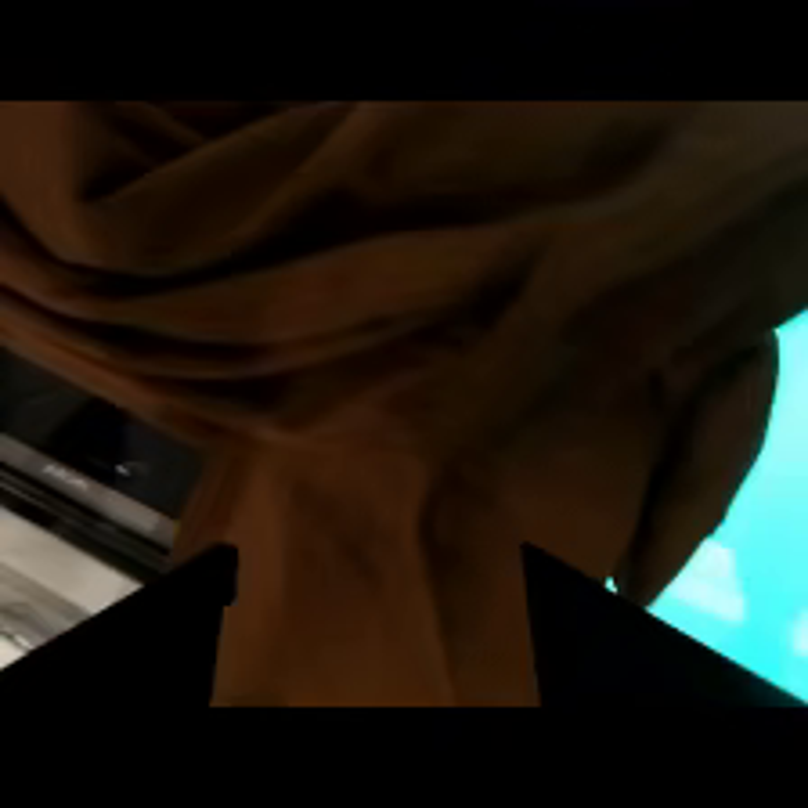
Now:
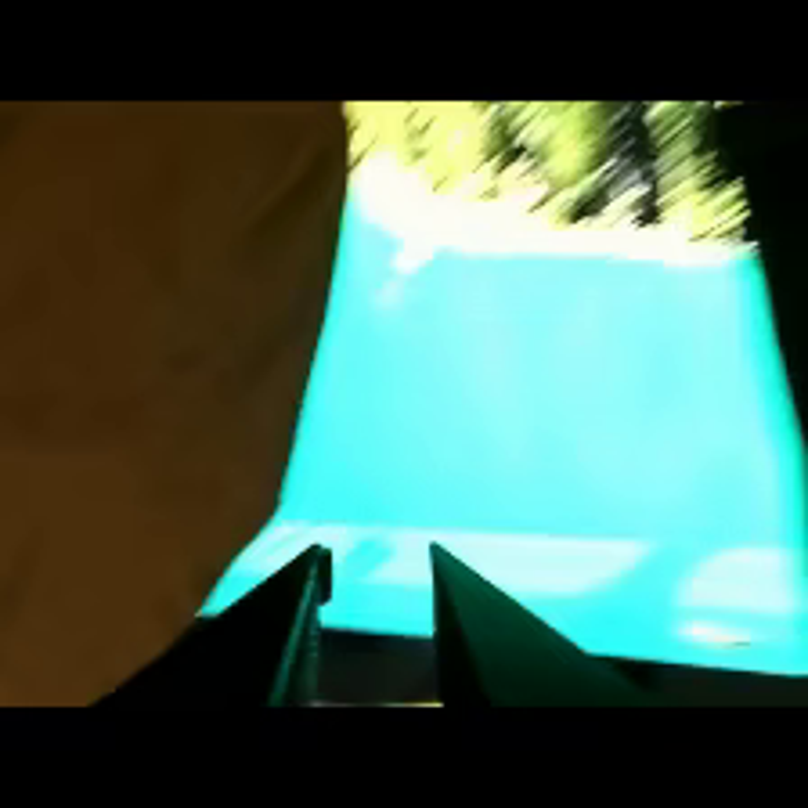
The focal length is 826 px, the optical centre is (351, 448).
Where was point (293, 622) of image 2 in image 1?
on the gripper
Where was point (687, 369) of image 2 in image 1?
out of view
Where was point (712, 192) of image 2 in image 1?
out of view
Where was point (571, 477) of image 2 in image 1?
out of view
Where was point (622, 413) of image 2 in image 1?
out of view
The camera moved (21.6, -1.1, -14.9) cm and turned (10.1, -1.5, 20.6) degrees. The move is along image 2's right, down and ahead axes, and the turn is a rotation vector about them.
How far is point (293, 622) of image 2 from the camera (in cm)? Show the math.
Match in image 1: it moves with the camera, so can't triangulate
Depth: about 12.9 cm
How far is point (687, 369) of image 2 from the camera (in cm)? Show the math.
Match in image 1: out of view, so can't triangulate
Depth: about 30.6 cm
